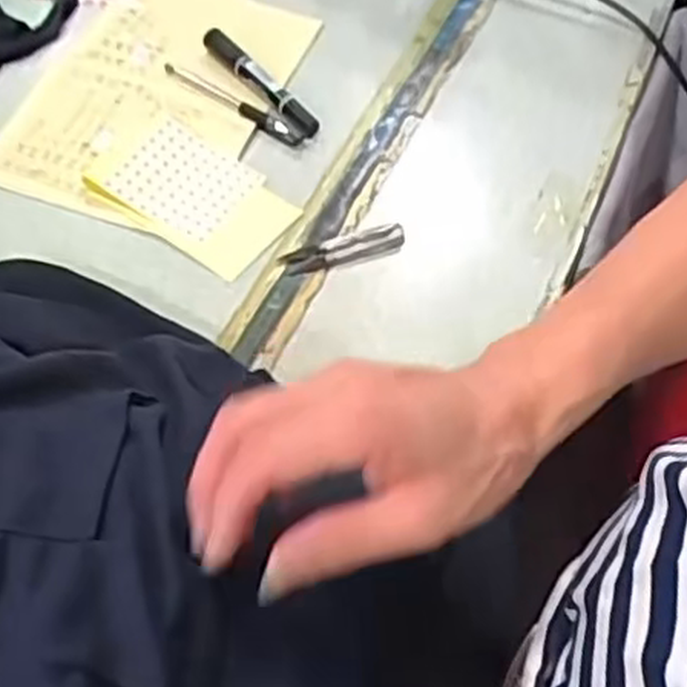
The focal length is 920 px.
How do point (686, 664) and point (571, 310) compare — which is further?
point (571, 310)

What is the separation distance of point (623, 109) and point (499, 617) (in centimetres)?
46.9

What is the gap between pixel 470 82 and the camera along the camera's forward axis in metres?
0.83

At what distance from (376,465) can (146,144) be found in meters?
0.49

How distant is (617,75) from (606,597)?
2.116 feet

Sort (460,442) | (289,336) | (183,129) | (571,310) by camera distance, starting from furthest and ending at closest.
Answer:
(183,129) → (289,336) → (571,310) → (460,442)

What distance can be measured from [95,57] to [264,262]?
271mm

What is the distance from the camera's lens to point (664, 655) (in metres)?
0.28

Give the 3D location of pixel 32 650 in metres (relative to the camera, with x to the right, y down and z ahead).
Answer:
(-0.118, 0.117, 0.348)

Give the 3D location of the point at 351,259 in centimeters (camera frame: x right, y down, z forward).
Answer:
(0.7, -6.3, 70.4)

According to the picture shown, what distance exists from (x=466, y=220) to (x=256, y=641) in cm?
43.2

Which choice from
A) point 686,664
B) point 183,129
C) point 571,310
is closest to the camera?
point 686,664

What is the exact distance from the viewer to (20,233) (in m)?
0.69

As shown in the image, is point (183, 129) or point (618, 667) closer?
point (618, 667)

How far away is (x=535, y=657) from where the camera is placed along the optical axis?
1.416 feet

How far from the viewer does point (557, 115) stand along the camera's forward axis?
0.84 meters

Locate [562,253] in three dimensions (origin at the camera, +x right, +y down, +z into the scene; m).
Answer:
(0.172, -0.071, 0.728)

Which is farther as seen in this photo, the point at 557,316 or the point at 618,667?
the point at 557,316

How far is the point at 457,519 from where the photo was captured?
0.35 metres

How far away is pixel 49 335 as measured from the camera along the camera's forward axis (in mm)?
597

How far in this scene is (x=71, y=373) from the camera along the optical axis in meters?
0.48

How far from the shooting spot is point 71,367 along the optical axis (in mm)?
482

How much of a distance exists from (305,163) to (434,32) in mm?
214
